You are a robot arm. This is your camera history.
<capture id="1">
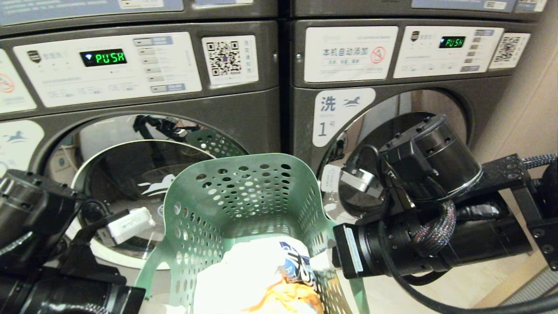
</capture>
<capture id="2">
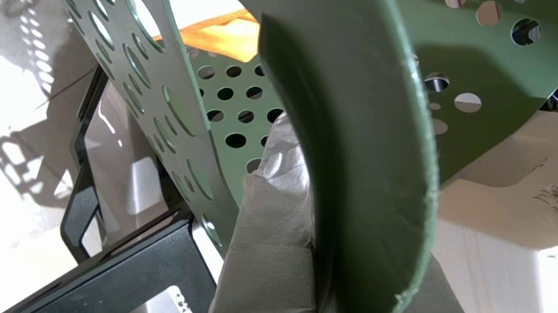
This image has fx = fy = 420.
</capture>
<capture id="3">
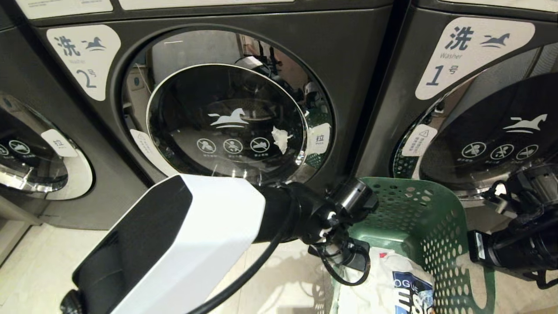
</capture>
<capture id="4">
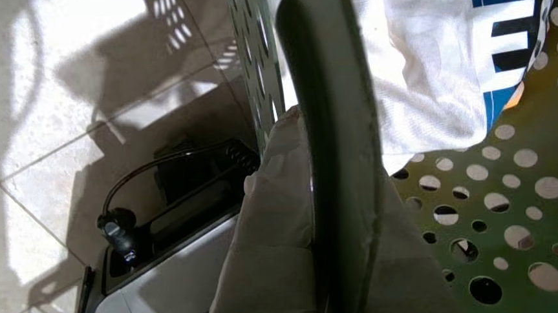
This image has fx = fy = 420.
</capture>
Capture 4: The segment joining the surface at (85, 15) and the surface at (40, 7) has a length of 5.0 centimetres.
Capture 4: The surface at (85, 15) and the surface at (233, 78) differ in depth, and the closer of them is the surface at (85, 15).
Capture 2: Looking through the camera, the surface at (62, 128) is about 69.7 centimetres away.
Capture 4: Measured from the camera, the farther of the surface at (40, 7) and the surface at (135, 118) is the surface at (135, 118).
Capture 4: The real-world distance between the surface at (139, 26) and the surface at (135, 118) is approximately 12.8 centimetres.
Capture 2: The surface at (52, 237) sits 73.5 centimetres from the camera.
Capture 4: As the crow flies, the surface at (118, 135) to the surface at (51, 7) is 18.6 centimetres.
